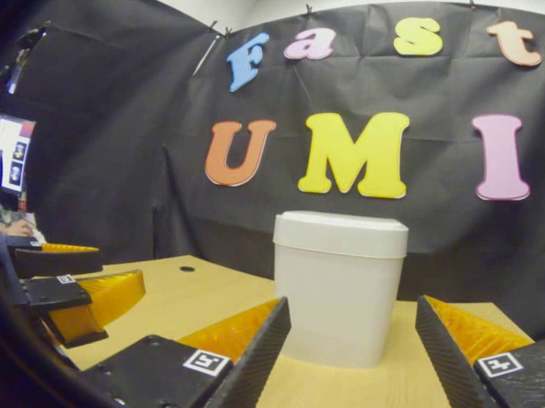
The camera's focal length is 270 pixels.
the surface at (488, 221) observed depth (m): 0.513
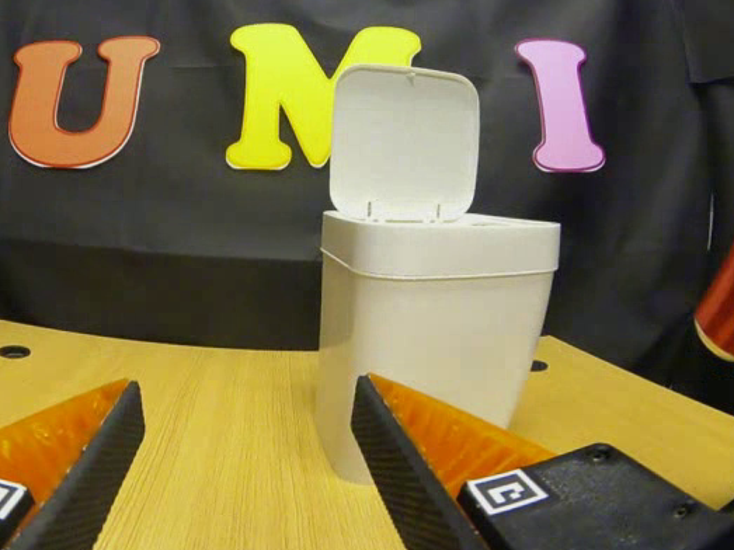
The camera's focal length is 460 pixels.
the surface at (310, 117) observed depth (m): 0.691
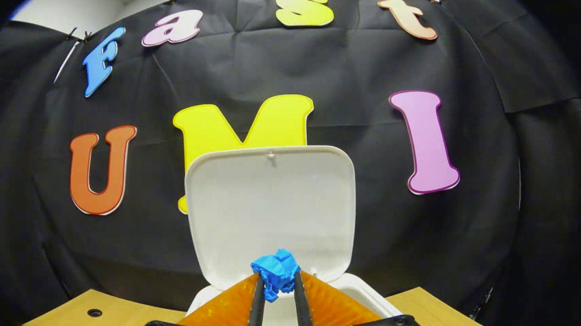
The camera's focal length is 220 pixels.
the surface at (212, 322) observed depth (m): 0.068
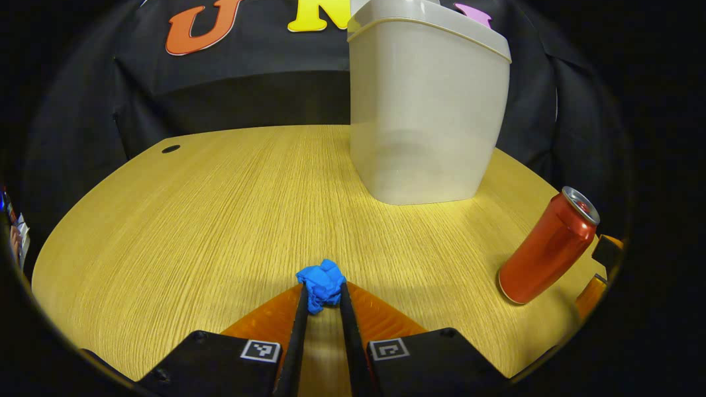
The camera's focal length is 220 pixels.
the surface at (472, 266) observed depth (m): 0.175
